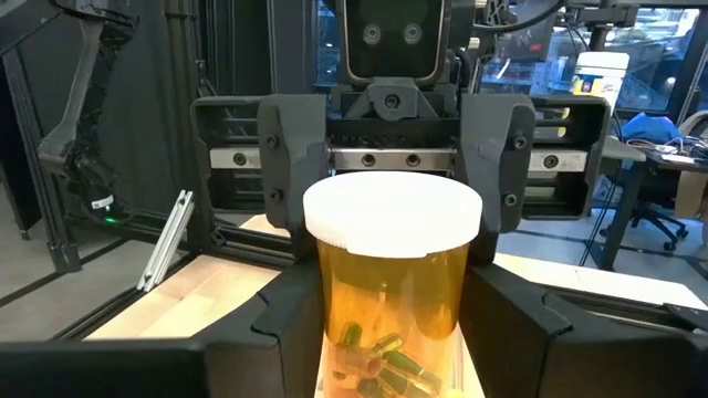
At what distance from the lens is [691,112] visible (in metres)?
2.675

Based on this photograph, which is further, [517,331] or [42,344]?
[517,331]

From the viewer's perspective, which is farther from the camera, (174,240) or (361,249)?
(174,240)

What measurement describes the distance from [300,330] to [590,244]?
3012 millimetres

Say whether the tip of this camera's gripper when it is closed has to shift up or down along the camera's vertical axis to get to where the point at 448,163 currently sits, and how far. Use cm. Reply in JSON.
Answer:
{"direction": "up", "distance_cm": 3.5}

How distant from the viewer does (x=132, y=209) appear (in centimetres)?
67.9

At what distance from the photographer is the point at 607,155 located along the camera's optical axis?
847 mm

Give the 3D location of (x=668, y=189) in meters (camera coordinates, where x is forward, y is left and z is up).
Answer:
(2.533, -2.199, 0.070)

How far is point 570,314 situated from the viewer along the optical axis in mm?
65

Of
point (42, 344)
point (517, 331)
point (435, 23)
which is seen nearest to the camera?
point (42, 344)

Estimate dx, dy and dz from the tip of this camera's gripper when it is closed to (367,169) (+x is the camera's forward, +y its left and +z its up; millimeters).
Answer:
(52, 8, 32)

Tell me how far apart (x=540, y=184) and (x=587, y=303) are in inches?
16.77

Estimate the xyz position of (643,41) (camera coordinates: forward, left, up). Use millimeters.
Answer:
(2653, -2112, 1186)

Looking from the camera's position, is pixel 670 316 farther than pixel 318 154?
Yes

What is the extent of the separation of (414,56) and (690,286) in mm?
2856

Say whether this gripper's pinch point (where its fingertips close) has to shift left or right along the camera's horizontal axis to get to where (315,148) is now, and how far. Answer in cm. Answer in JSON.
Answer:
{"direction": "left", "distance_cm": 2.8}

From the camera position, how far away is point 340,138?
6.39 inches

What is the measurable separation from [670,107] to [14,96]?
4122mm

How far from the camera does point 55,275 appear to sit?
1805 millimetres

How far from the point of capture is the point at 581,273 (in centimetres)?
57.8

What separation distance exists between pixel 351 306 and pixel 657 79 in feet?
11.795

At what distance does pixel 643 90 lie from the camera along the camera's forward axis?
2.749 m

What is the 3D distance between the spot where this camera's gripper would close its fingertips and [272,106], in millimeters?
78

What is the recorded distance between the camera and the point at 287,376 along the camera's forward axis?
2.54 inches

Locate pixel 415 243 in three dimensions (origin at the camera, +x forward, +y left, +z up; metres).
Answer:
(0.079, -0.012, -0.010)

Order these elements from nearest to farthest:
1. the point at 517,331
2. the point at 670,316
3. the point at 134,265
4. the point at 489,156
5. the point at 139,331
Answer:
the point at 517,331 < the point at 489,156 < the point at 139,331 < the point at 670,316 < the point at 134,265

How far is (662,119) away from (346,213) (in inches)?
106.74
